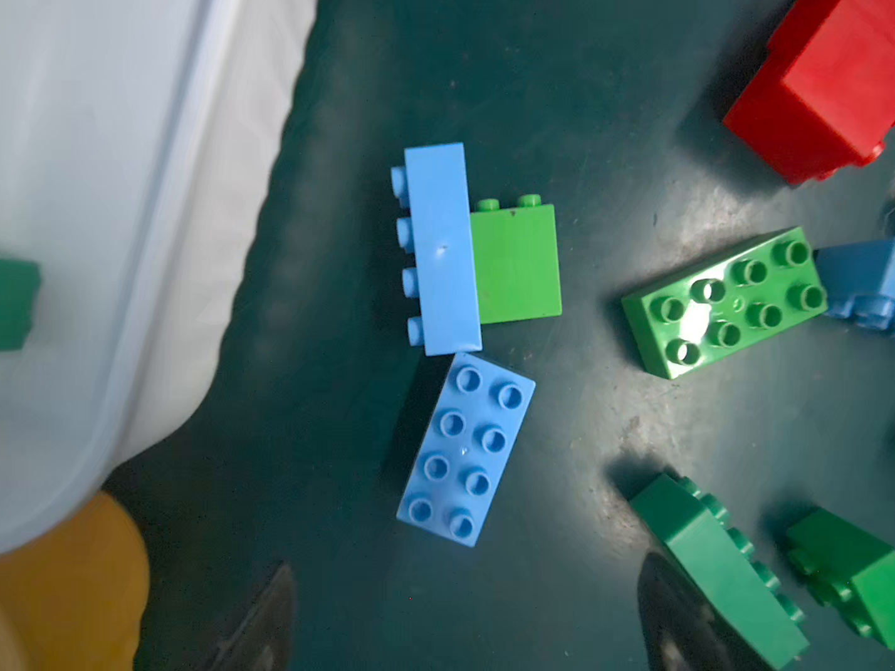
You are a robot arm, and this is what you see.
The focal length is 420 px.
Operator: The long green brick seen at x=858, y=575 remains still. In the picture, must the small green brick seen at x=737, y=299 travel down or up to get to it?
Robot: Down.
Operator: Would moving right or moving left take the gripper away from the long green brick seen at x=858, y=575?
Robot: Left.
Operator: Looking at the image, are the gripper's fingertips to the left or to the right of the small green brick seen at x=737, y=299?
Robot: Left.
